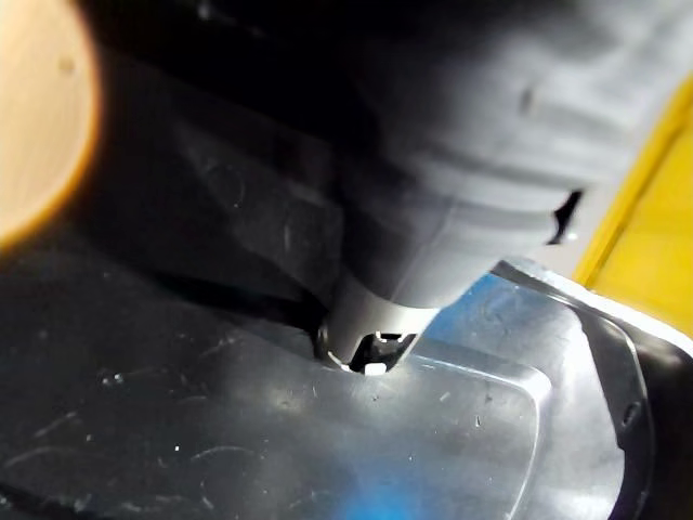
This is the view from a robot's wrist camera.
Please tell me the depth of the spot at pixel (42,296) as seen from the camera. About 9.7 cm
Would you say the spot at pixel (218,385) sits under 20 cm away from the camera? Yep
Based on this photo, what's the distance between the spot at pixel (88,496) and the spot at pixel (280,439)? About 5.6 cm
